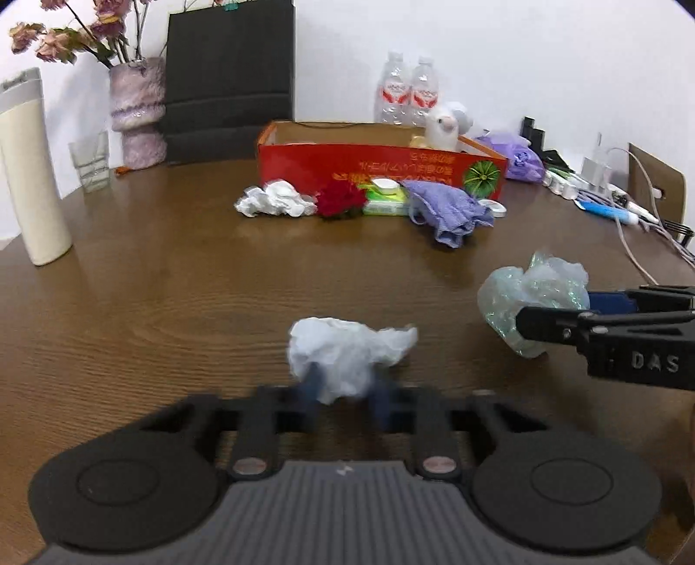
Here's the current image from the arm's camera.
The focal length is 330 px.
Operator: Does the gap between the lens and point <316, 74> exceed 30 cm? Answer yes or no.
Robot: yes
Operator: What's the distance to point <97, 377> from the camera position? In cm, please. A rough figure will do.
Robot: 15 cm
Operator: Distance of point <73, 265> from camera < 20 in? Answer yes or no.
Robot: yes
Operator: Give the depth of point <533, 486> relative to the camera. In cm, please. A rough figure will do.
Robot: 5 cm
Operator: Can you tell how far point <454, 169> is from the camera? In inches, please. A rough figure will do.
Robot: 15 in
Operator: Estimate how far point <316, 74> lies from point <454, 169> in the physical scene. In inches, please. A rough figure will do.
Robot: 16 in
